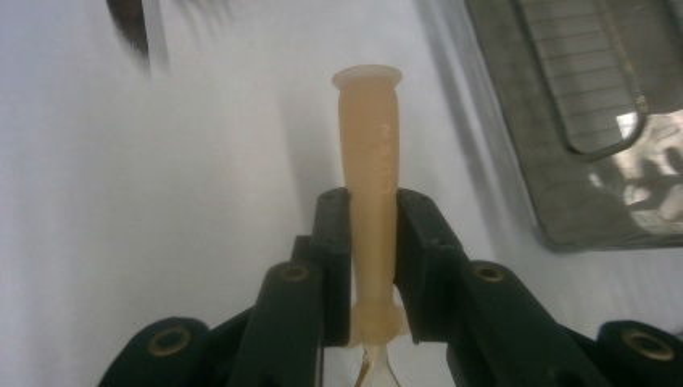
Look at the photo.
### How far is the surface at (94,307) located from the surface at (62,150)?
6.3 cm

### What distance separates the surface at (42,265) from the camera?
12.8 cm

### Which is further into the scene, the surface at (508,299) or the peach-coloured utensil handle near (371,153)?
The peach-coloured utensil handle near (371,153)

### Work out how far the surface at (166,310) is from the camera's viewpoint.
13.0 cm

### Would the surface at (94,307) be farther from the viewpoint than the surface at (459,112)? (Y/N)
N

